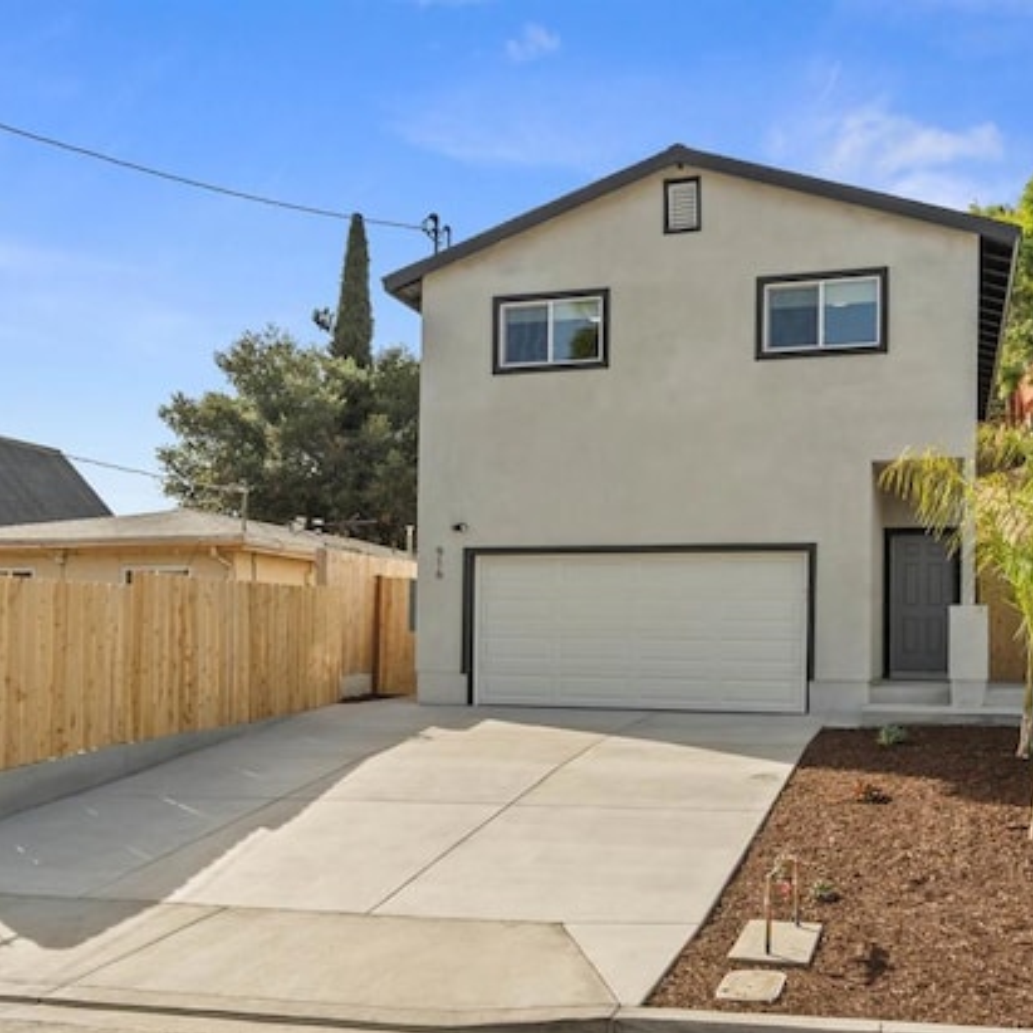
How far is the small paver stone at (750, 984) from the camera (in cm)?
586.3
